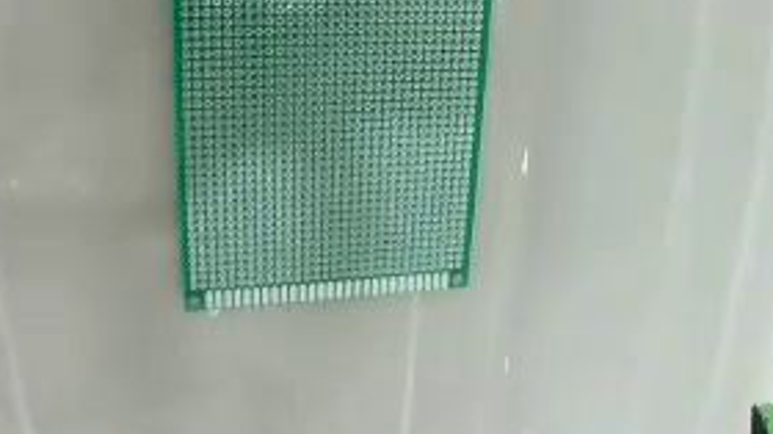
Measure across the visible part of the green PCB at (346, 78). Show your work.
True size ≈ 8.0 cm
Edges: (178, 78), (484, 78)
Apparent size = 484 − 178 = 306 px
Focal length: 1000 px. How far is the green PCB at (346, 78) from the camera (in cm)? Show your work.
Distance from the camera = focal length × true size / apparent size = 1000 × 8.0 / 306 = 26.1 cm
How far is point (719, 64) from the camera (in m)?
0.20
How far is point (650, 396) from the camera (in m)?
0.23
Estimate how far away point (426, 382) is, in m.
0.30
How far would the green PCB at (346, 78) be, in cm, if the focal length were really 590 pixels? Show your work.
Distance from the camera = focal length × true size / apparent size = 590 × 8.0 / 306 = 15.4 cm
